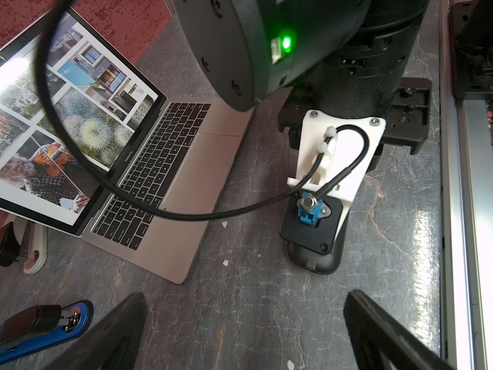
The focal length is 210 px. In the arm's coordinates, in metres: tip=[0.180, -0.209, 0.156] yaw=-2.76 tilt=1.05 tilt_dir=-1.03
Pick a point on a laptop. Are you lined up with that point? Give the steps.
Laptop: pixel (162, 143)
Where the gripper would land if lowered vertically: (286, 312)
Offset right in the picture ≈ -0.201 m
Offset up in the picture ≈ 0.262 m
Picture right, in the arm's axes = (cos(yaw), sin(yaw)) = (cos(-2.76), sin(-2.76)) = (-0.928, -0.372)
Picture up, in the arm's axes = (-sin(yaw), cos(yaw)) = (0.372, -0.928)
Move = offset right · picture right + offset up · picture up = -0.201 · (-0.928, -0.372) + 0.262 · (0.372, -0.928) = (0.284, -0.168) m
Target = tip + move = (0.180, -0.209) + (0.284, -0.168) = (0.464, -0.377) m
Length of the move = √(0.284² + (-0.168)²) = 0.330 m
Lined up (within 0.02 m)? 0.330 ≥ 0.02, so no
